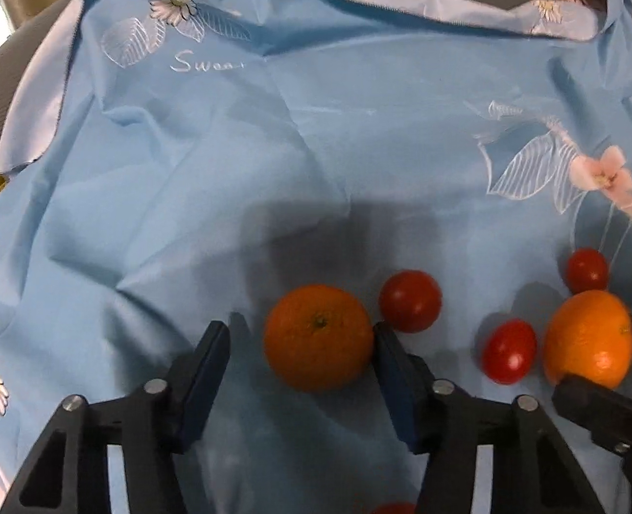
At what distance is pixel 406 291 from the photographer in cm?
11.4

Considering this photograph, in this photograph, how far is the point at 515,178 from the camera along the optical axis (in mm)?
142

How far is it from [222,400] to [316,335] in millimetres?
57

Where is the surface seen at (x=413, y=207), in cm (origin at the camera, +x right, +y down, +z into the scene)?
(4.6, -2.3, 13.4)

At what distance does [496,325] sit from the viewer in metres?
0.12

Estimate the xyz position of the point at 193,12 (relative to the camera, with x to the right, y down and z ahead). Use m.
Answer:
(-0.130, -0.265, 0.223)

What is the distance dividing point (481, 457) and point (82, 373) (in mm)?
174

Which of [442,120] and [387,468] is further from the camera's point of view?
[442,120]

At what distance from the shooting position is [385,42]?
29.2 centimetres

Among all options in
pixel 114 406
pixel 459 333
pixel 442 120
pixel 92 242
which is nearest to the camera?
pixel 114 406

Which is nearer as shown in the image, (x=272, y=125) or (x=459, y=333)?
(x=459, y=333)

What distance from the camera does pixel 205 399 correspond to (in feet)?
0.27

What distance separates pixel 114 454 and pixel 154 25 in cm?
38.1

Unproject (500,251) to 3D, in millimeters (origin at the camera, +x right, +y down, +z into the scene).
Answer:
(98, -3, 138)

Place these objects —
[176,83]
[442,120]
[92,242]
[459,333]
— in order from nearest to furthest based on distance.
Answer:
[459,333] < [92,242] < [442,120] < [176,83]

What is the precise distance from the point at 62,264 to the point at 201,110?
15.2cm

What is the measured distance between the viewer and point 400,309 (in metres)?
0.11

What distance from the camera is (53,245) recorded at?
14.4 cm

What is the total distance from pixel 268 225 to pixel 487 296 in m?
0.11

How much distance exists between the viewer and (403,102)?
209mm

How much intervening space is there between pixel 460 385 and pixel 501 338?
0.088 feet

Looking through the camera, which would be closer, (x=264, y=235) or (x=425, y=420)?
(x=425, y=420)

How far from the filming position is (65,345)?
0.333 ft
